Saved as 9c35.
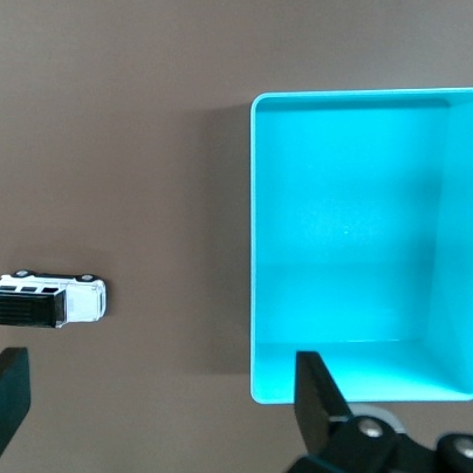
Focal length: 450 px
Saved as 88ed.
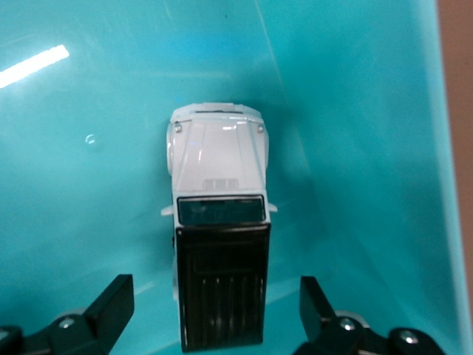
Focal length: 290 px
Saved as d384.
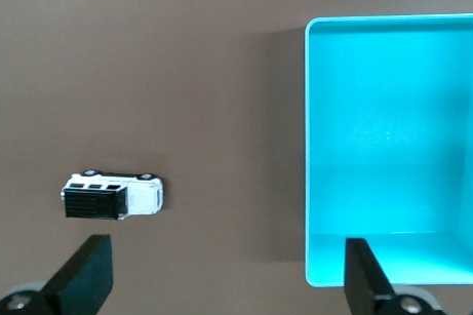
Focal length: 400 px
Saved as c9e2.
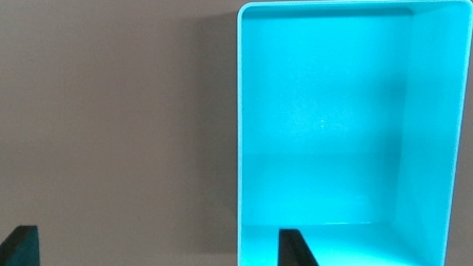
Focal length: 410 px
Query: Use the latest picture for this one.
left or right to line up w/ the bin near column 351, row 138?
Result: right
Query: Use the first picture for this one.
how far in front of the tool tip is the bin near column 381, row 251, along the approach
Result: about 36.9cm
